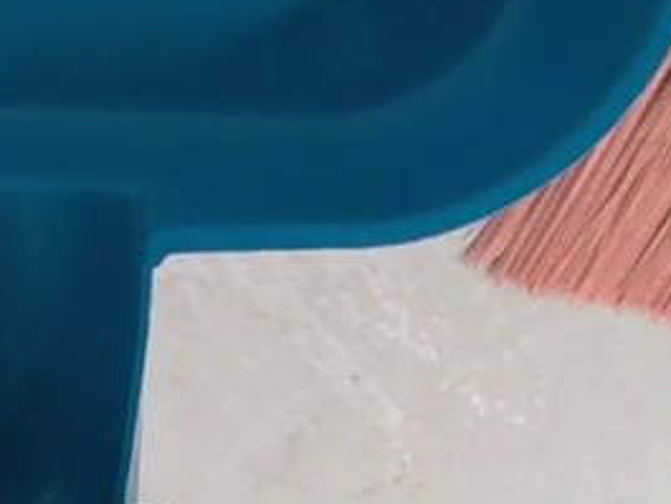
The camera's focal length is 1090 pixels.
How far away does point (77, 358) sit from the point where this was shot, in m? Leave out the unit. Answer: 0.113
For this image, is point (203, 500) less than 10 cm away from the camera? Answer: No
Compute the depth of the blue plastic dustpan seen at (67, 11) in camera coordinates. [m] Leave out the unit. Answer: 0.130
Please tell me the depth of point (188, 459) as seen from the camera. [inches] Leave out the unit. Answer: 7.4
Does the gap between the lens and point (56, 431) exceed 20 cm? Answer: No
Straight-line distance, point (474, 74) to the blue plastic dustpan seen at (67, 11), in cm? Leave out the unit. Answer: 4.7
